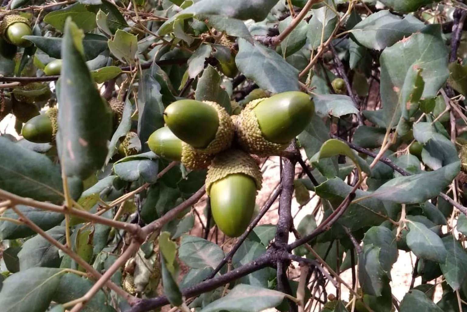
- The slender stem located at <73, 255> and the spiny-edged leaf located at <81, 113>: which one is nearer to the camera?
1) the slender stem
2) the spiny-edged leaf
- 2) the spiny-edged leaf
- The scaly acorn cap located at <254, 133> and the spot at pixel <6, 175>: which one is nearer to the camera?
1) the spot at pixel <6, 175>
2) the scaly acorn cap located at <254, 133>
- 1) the spot at pixel <6, 175>
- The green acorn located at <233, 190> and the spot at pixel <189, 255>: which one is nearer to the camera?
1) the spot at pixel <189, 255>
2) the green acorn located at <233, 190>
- 2) the green acorn located at <233, 190>
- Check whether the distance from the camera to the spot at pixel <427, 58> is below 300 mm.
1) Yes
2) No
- 1) Yes
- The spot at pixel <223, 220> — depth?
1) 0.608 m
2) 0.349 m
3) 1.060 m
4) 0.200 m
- 4) 0.200 m
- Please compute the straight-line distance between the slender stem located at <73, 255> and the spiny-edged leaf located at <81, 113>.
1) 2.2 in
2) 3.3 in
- 1) 2.2 in
